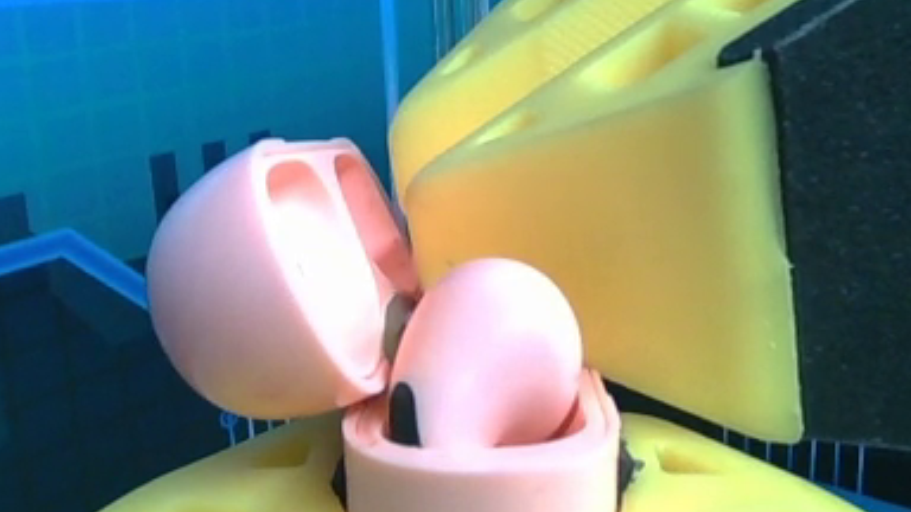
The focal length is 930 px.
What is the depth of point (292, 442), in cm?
8.7
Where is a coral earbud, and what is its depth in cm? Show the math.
Pixel: (487, 359)
Edges: (395, 354), (582, 354)
Span in the image = 582 - 395 = 187 px
Physical span ≈ 1.5 cm
Distance = focal length · physical span / span in the image = 930 · 1.5 / 187 = 7.5 cm
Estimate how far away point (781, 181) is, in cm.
7.4
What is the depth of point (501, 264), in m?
0.08
